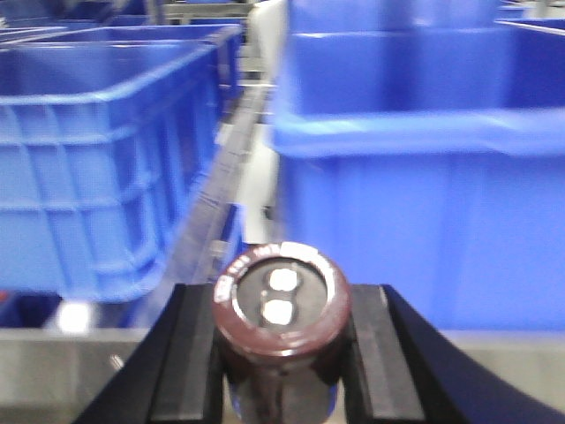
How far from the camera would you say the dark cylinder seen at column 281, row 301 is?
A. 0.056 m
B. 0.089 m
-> B
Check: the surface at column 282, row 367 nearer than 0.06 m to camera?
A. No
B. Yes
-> A
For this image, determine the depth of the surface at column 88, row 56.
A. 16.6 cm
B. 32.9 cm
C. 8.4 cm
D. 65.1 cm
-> D
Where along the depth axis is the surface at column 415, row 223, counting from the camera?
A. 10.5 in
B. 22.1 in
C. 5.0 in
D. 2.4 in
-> A
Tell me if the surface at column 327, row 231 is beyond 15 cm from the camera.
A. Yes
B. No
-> A
